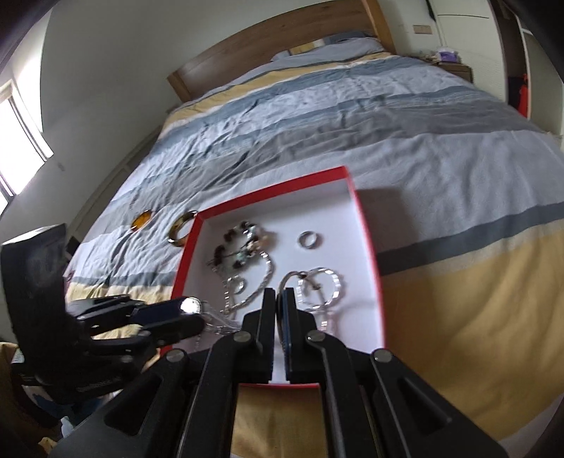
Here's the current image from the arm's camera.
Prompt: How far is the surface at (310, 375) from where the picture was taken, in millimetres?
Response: About 66 mm.

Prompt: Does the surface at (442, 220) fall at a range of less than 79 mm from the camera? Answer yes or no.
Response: No.

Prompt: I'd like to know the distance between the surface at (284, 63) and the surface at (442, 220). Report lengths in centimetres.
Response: About 142.2 cm.

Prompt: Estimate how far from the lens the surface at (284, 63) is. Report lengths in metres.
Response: About 1.061 m.

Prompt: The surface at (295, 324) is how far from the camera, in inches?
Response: About 3.4 in.

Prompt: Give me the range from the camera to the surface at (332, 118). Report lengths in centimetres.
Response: About 40.1 cm.

